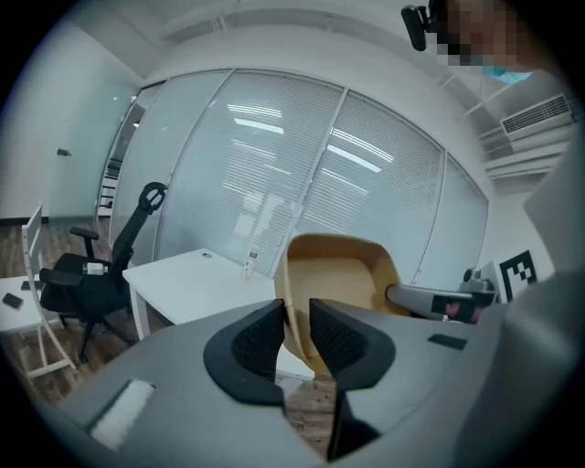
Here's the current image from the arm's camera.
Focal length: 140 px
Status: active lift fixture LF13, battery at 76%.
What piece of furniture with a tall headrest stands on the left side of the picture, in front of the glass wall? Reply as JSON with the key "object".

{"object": "office chair"}

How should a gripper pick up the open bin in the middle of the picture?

Grasp it gently by its rim and keep it level so that anything inside doesn't spill.

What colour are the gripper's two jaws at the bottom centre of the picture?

The gripper's jaws are black.

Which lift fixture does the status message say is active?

The active lift fixture is LF13.

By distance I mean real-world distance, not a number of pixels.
What is the Euclidean distance between the point at (364, 184) and the point at (302, 306)? Reply in plain English.

Just about 961 mm.

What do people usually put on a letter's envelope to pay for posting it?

A postage stamp

closer one? the point seen at (343, 293) / the table seen at (196, 279)
Reply in plain English.

Should be the point seen at (343, 293).

